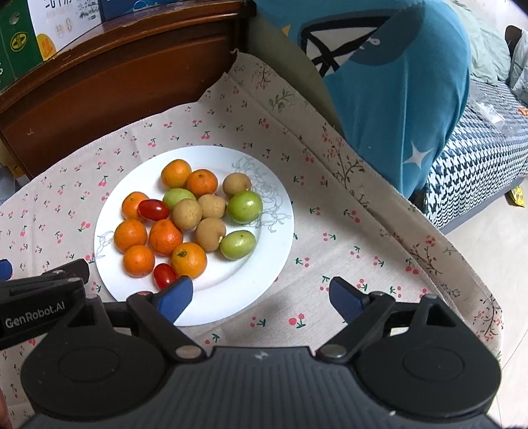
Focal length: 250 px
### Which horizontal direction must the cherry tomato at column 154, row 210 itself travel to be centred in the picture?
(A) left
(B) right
(B) right

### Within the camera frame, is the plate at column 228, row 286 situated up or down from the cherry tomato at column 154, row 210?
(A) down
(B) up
(A) down

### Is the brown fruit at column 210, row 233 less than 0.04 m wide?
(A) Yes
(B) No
(A) Yes

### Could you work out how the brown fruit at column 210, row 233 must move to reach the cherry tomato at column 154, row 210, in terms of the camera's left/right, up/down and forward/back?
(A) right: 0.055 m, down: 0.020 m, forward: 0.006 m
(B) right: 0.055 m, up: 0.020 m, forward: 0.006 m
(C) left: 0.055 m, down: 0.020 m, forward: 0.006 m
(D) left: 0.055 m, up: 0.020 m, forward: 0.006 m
(D) left: 0.055 m, up: 0.020 m, forward: 0.006 m

